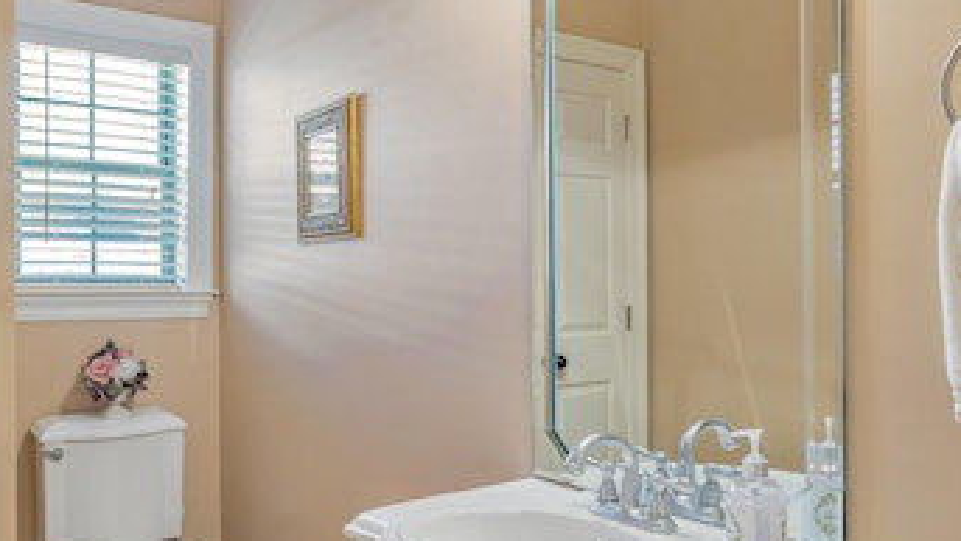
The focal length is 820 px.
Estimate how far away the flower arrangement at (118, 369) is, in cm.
275.0
